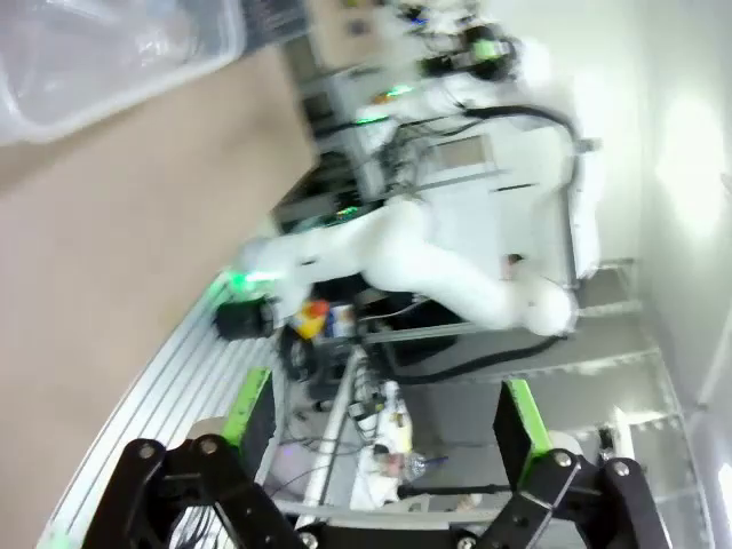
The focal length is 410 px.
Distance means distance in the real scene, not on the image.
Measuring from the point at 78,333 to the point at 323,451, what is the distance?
68.0 centimetres

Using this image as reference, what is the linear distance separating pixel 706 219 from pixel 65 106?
10.254ft

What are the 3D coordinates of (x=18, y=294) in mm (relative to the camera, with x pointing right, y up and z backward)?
(-341, -14, -306)

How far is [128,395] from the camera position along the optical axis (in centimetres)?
55.2

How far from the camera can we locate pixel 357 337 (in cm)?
115.5

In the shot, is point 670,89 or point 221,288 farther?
point 670,89

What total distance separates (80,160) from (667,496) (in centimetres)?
358.2

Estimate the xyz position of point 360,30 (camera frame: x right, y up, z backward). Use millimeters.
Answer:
(-23, 1144, -1661)

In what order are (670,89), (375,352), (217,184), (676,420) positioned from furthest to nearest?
(676,420) → (670,89) → (375,352) → (217,184)

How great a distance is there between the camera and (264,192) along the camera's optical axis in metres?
0.77

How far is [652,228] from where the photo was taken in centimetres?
296.5

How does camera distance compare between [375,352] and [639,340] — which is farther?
[639,340]

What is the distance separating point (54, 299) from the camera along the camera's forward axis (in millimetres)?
347

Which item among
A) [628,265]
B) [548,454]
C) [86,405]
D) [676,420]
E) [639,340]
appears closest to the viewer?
[548,454]

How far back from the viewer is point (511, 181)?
319.7cm

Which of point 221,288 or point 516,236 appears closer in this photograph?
point 221,288

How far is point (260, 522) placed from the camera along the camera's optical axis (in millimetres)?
76

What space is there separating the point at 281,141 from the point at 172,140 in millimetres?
337

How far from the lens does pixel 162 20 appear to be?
504 millimetres

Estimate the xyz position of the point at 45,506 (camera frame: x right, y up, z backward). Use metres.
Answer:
(-0.320, -0.225, -0.278)

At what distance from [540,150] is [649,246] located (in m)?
1.36

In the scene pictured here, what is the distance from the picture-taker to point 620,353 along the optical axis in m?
3.18

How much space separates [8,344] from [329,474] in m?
0.78
